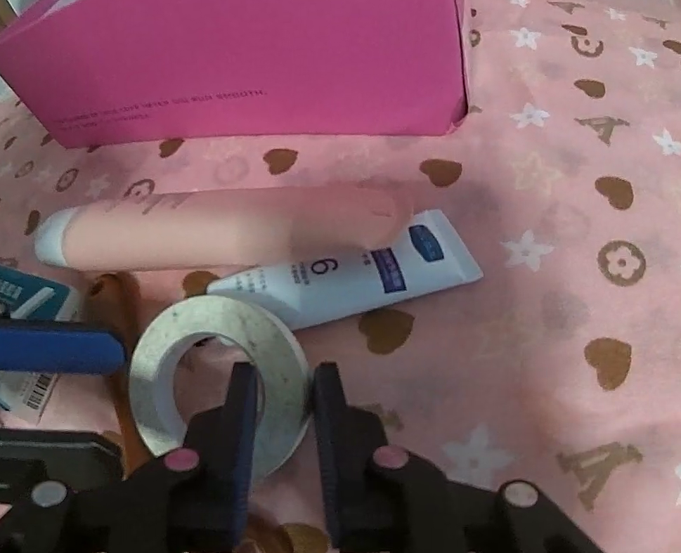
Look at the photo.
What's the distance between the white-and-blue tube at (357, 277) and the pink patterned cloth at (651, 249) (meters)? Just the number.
0.12
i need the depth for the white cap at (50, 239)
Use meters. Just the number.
0.17
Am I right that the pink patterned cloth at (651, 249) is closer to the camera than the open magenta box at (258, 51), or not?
yep
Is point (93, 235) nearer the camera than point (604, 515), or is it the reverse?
point (604, 515)
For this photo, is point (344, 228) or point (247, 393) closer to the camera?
point (247, 393)
